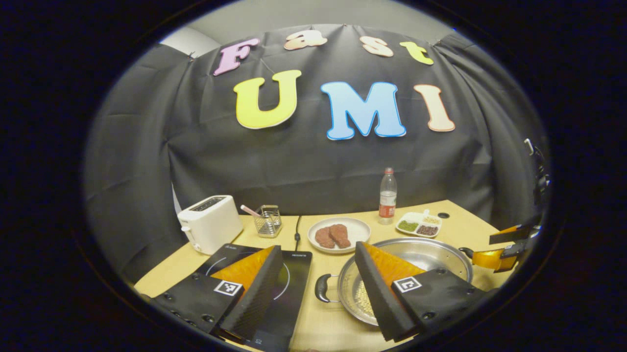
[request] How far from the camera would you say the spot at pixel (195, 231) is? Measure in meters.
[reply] 0.361
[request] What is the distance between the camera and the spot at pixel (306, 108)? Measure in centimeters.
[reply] 63.1
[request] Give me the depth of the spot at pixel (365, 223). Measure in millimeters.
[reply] 517
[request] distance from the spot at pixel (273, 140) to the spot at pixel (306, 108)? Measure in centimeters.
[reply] 22.0
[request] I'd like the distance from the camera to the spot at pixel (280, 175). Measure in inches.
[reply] 27.2
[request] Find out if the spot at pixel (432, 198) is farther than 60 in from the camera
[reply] nope
